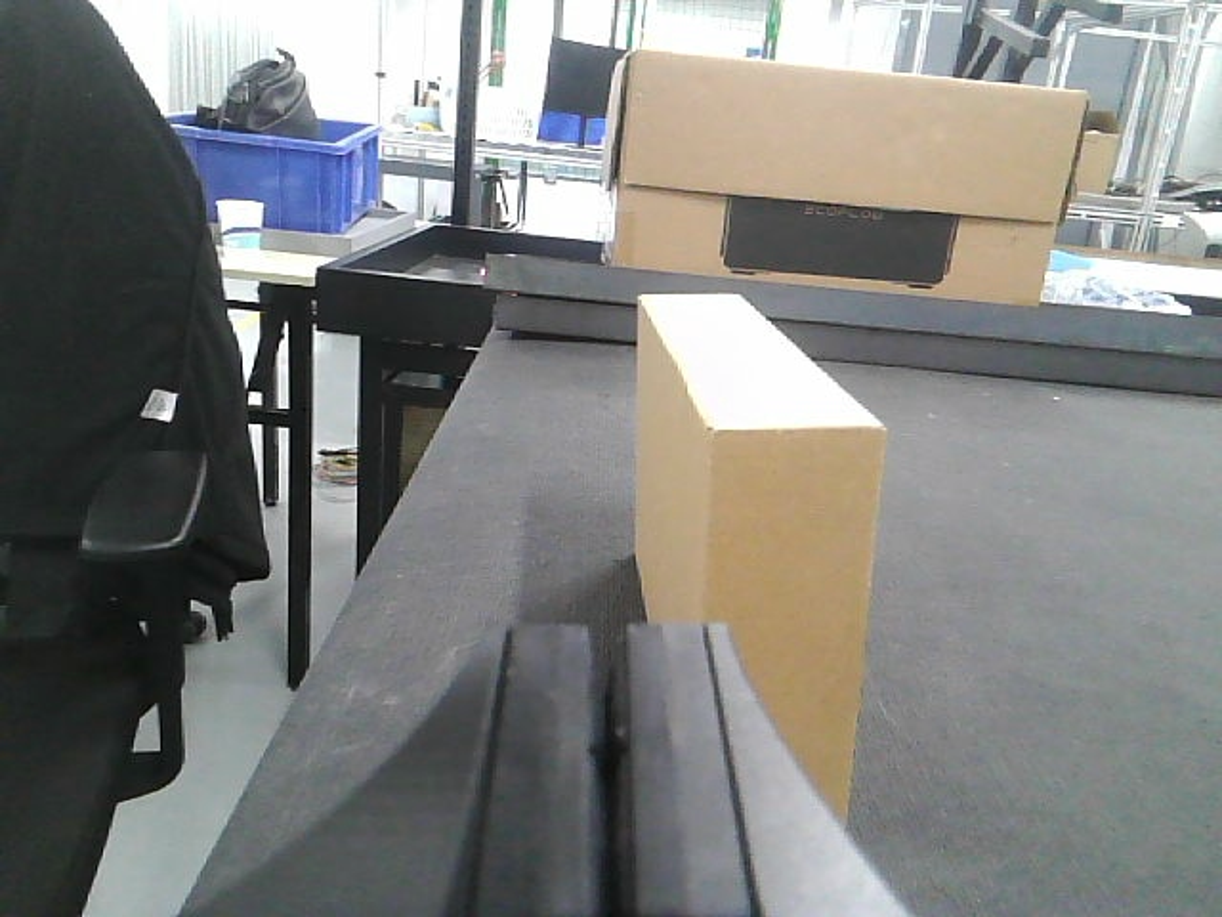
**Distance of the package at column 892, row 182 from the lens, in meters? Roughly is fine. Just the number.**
0.98

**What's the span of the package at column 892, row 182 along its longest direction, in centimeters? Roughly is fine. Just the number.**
48

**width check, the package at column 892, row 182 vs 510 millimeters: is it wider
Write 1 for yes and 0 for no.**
0

